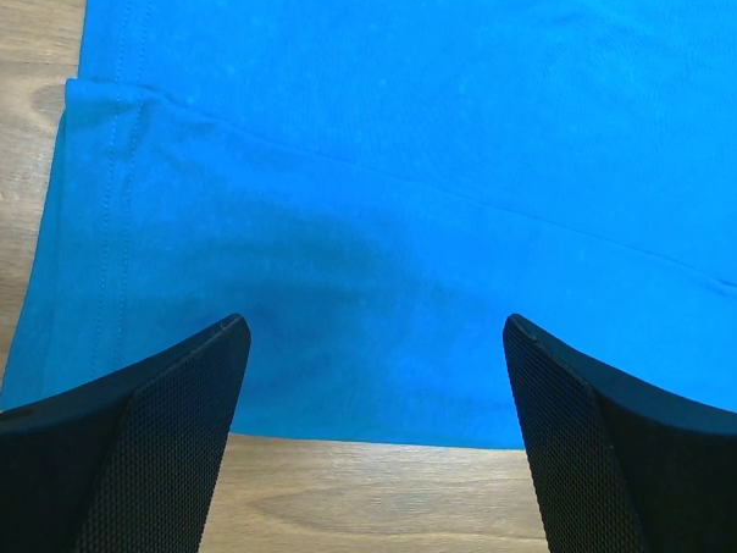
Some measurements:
### How far is it, along the gripper's heading, from the fingertips to the cloth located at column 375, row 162? I need it in centimeters. Return JSON.
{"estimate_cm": 8.1}

